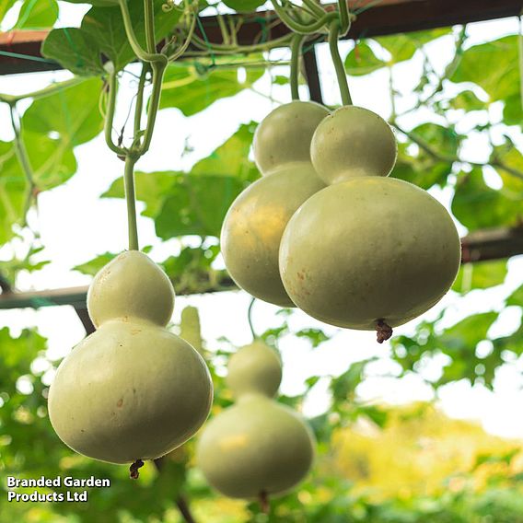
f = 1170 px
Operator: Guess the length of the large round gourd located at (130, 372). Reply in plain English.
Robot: Looks like 209 mm.
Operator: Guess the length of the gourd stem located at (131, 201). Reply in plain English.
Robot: Looks like 104 mm.
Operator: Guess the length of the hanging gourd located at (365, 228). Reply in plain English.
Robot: Looks like 308 mm.
